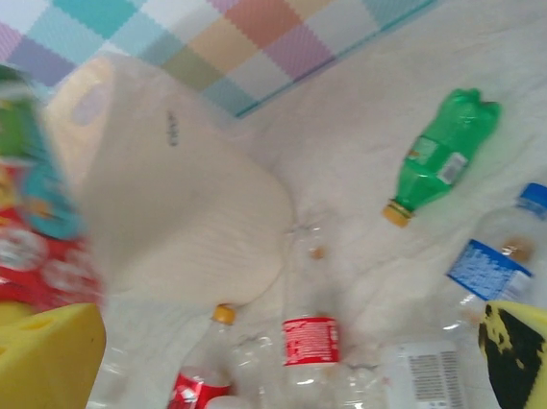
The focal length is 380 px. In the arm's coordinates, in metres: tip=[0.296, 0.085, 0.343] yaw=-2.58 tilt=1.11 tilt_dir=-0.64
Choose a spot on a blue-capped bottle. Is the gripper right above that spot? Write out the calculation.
Blue-capped bottle: at (490, 270)
Going straight down, the gripper lands at: (522, 375)
Offset right in the picture ≈ 0.008 m, ignoring height (the point only appears left of the landing spot because of the viewpoint)
Offset up in the picture ≈ 0.077 m
Picture right, in the arm's axes = (cos(yaw), sin(yaw)) = (cos(-2.58), sin(-2.58)) = (-0.846, -0.533)
Picture up, in the arm's axes = (-sin(yaw), cos(yaw)) = (0.533, -0.846)
Move = offset right × picture right + offset up × picture up = 0.008 × (-0.846, -0.533) + 0.077 × (0.533, -0.846) = (0.034, -0.069) m
New position = tip + move = (0.296, 0.085) + (0.034, -0.069) = (0.330, 0.016) m
Distance to move = √(0.034² + (-0.069)²) = 0.077 m
Lined up (within 0.02 m)? 0.077 ≥ 0.02, so no
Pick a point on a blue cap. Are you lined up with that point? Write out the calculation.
Blue cap: at (536, 193)
Going straight down, the gripper lands at: (522, 375)
Offset right in the picture ≈ 0.059 m
Offset up in the picture ≈ 0.137 m
Picture right, in the arm's axes = (cos(yaw), sin(yaw)) = (cos(-2.58), sin(-2.58)) = (-0.846, -0.533)
Picture up, in the arm's axes = (-sin(yaw), cos(yaw)) = (0.533, -0.846)
Move = offset right × picture right + offset up × picture up = 0.059 × (-0.846, -0.533) + 0.137 × (0.533, -0.846) = (0.023, -0.147) m
New position = tip + move = (0.296, 0.085) + (0.023, -0.147) = (0.319, -0.062) m
Distance to move = √(0.023² + (-0.147)²) = 0.149 m
Lined up (within 0.02 m)? 0.149 ≥ 0.02, so no
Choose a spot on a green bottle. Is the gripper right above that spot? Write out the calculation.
Green bottle: at (440, 154)
Going straight down, the gripper lands at: (522, 375)
Offset right in the picture ≈ -0.007 m
Offset up in the picture ≈ 0.198 m
Picture right, in the arm's axes = (cos(yaw), sin(yaw)) = (cos(-2.58), sin(-2.58)) = (-0.846, -0.533)
Picture up, in the arm's axes = (-sin(yaw), cos(yaw)) = (0.533, -0.846)
Move = offset right × picture right + offset up × picture up = -0.007 × (-0.846, -0.533) + 0.198 × (0.533, -0.846) = (0.111, -0.164) m
New position = tip + move = (0.296, 0.085) + (0.111, -0.164) = (0.407, -0.079) m
Distance to move = √(0.111² + (-0.164)²) = 0.198 m
Lined up (within 0.02 m)? 0.198 ≥ 0.02, so no
